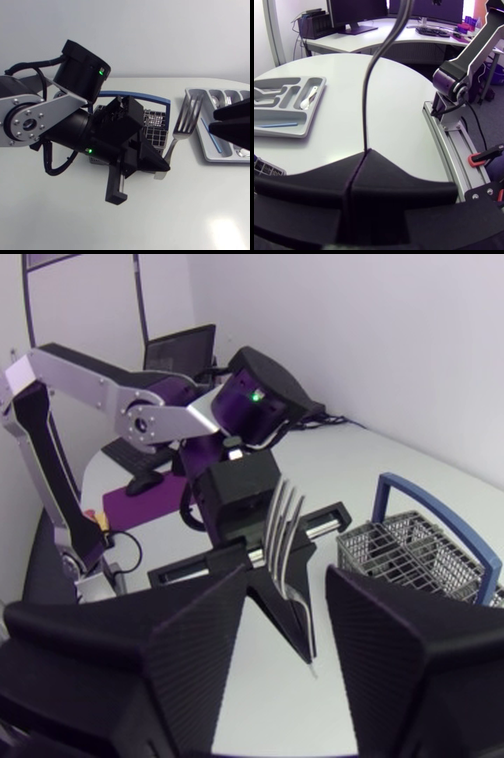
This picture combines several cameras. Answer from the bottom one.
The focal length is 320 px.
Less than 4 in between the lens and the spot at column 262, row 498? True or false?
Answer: false
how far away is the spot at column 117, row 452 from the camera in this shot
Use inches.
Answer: Roughly 47.2 in.
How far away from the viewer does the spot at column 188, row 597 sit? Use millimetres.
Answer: The spot at column 188, row 597 sits about 66 mm away.
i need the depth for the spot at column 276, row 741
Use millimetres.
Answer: Close to 314 mm.
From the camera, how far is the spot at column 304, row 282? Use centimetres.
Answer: 103.6 cm from the camera.
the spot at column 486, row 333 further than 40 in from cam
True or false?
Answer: false
